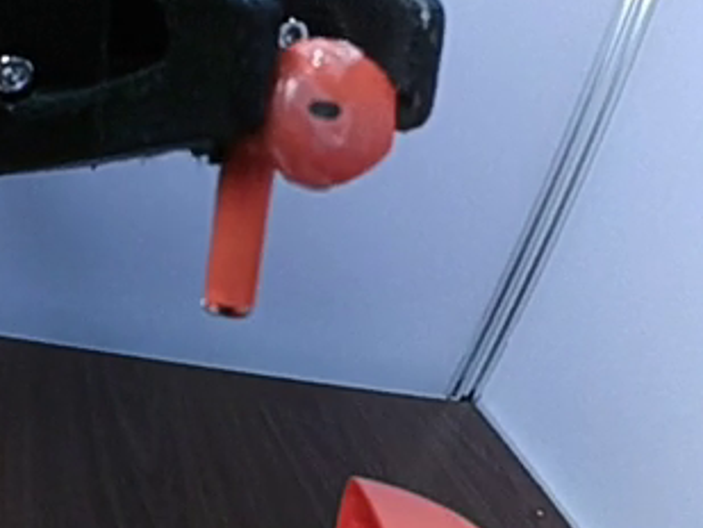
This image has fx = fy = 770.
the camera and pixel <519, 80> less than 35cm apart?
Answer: No.
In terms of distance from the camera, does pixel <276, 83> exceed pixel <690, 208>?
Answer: No.
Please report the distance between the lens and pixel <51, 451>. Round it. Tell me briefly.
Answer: Pixel <51, 451> is at a depth of 54cm.
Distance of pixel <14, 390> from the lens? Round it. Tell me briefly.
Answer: From the lens, pixel <14, 390> is about 59cm away.
